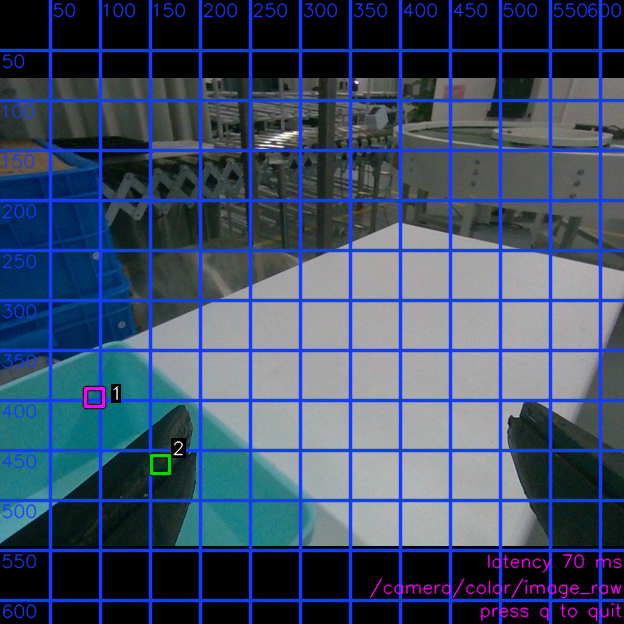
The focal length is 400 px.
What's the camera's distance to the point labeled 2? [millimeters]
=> 83
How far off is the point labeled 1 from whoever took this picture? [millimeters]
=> 347
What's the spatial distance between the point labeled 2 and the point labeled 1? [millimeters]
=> 313
